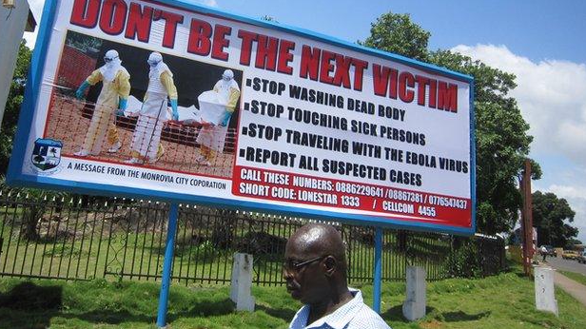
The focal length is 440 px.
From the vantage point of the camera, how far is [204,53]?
655 centimetres

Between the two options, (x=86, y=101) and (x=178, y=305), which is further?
(x=178, y=305)

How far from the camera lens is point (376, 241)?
315 inches

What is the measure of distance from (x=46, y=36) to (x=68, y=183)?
1.92 m

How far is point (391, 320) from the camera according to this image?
819cm

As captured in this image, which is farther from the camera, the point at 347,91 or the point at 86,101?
the point at 347,91

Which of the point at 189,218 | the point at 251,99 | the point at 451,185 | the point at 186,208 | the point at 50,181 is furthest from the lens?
the point at 189,218

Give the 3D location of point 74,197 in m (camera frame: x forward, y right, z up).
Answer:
(21.38, -10.51, -1.58)

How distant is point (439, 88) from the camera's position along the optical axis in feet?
28.3

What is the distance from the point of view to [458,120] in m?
8.66

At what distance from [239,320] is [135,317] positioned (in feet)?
4.98

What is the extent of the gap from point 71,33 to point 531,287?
48.8ft

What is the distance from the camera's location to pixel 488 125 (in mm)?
21044

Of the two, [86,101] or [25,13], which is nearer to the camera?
[86,101]

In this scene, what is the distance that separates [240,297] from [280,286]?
220 cm

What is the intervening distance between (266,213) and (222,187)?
83 cm

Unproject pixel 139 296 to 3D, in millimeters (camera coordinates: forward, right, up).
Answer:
(7101, -2457, -2107)

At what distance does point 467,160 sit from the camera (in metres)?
8.58

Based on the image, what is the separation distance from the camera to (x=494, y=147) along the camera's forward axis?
66.8 ft

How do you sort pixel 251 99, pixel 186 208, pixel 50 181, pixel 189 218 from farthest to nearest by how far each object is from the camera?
1. pixel 189 218
2. pixel 186 208
3. pixel 251 99
4. pixel 50 181

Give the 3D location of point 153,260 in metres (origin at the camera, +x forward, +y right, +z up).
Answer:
(13.53, -4.25, -2.91)

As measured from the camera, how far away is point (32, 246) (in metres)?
14.4

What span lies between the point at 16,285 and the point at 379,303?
225 inches
